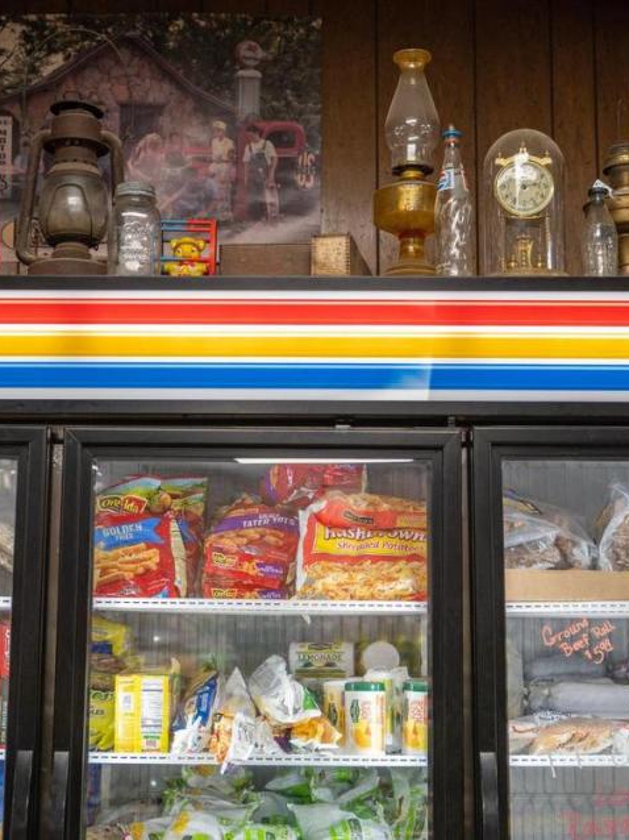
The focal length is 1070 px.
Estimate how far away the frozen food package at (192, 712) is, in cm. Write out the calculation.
Edges: (206, 669), (184, 755)
True span ~ 21.6 cm
Span in pixels = sqrt((206 - 184)**2 + (755 - 669)**2) = 89 px
Depth = focal length * true span / span in pixels = 1070 * 21.6 / 89 = 259.7 cm
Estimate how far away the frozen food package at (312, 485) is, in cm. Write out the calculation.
Edges: (263, 486), (365, 486)
True span ~ 26.7 cm
Span in pixels = 365 - 263 = 102 px
Depth = focal length * true span / span in pixels = 1070 * 26.7 / 102 = 280.1 cm
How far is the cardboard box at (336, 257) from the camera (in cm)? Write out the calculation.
Edges: (309, 268), (369, 268)
True span ~ 15.5 cm
Span in pixels = 369 - 309 = 60 px
Depth = focal length * true span / span in pixels = 1070 * 15.5 / 60 = 276.4 cm
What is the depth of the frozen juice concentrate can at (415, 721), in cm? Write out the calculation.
Edges: (415, 678), (414, 755)
True span ~ 18.2 cm
Span in pixels = sqrt((415 - 414)**2 + (755 - 678)**2) = 77 px
Depth = focal length * true span / span in pixels = 1070 * 18.2 / 77 = 252.9 cm
